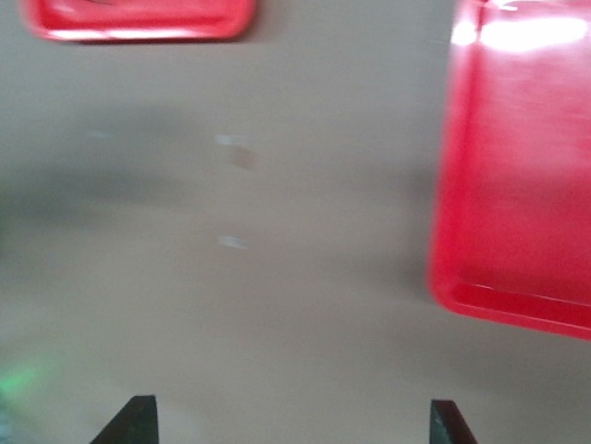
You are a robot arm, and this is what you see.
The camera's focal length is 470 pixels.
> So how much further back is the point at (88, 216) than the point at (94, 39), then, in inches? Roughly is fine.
5
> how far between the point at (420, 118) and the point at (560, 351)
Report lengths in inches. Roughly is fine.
11
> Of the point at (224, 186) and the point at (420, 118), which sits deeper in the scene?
point at (224, 186)
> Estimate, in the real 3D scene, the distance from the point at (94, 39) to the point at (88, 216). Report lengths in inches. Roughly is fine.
10
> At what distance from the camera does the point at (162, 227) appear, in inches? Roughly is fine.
26
